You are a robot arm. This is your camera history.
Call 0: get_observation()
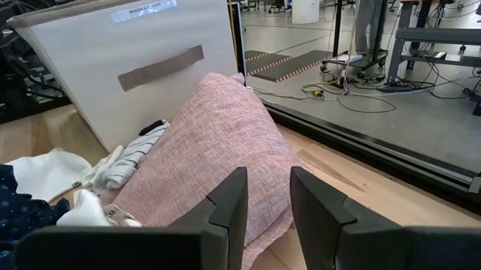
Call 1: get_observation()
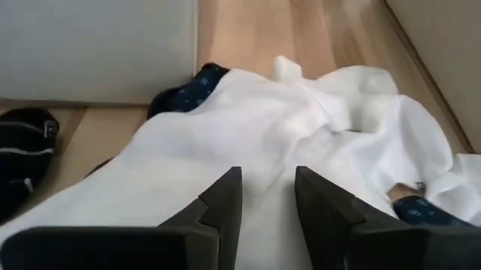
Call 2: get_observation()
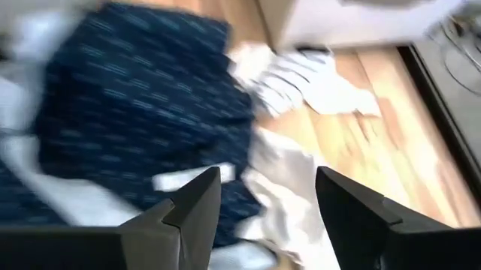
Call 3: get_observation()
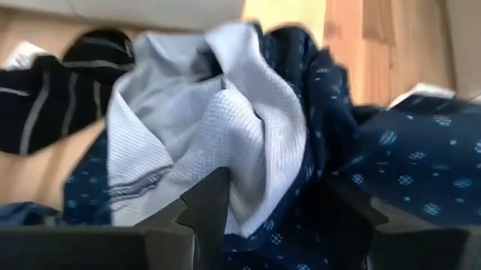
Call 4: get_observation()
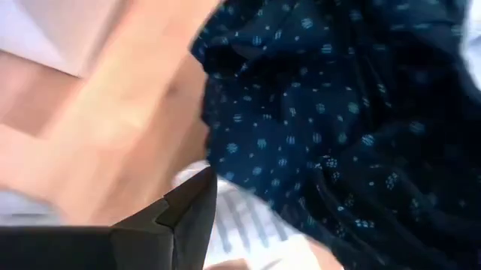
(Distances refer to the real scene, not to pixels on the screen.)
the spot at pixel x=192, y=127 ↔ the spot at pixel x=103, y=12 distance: 0.177 m
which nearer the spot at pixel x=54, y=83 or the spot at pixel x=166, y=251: the spot at pixel x=166, y=251
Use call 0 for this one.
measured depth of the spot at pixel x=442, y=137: 1.585 m
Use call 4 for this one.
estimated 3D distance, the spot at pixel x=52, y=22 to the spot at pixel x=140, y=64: 0.101 m
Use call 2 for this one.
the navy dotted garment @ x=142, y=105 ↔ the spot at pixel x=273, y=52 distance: 0.258 m
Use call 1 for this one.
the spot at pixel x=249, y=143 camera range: 0.129 m
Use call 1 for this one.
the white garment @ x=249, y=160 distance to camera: 0.123 m
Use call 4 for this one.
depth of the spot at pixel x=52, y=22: 0.275 m
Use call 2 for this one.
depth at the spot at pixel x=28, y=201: 0.166 m
